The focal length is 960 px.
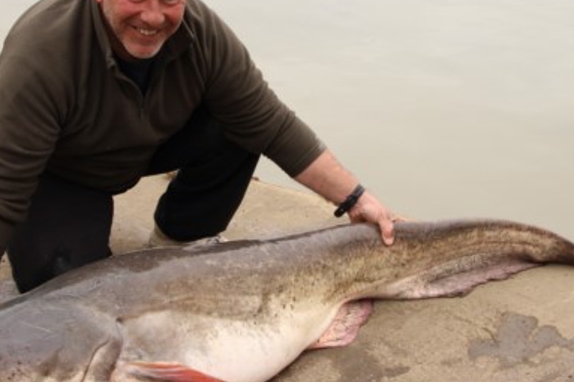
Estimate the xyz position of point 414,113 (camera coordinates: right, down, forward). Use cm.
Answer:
(89, -54, 669)

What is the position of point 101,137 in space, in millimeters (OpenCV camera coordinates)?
(-642, -186, 3297)

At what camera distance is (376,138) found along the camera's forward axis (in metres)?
6.30

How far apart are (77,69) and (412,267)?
4.85ft

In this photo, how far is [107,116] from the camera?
10.6 feet

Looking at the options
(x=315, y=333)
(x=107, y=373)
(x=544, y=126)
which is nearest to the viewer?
(x=107, y=373)

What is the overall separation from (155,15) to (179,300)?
0.90m

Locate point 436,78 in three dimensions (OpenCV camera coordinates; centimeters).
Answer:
(115, -86, 733)

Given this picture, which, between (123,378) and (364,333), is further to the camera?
(364,333)

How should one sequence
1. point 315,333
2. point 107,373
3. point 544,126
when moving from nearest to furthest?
1. point 107,373
2. point 315,333
3. point 544,126

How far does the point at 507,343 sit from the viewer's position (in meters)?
3.46

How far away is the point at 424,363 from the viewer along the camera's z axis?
3.31 m

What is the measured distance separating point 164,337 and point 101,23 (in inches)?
40.9

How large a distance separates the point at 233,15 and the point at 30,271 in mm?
5555

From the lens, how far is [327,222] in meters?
4.49

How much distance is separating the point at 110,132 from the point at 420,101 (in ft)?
13.0

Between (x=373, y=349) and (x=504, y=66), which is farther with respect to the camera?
(x=504, y=66)

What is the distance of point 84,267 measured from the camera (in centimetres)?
315

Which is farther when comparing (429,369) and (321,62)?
(321,62)

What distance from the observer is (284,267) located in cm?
330

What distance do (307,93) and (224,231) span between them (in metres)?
2.87

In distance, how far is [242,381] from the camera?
3.01m

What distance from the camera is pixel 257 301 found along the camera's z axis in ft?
10.4
